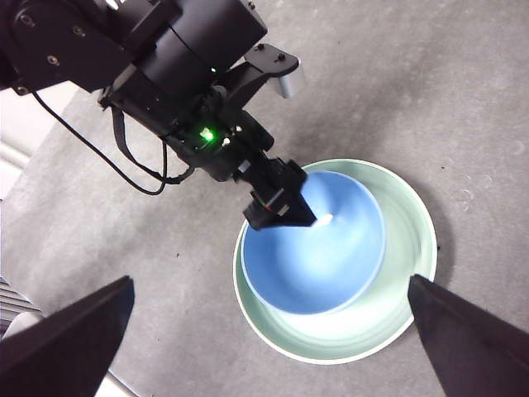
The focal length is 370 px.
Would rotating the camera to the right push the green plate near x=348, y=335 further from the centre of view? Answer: No.
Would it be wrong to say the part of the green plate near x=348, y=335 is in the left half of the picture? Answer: Yes.
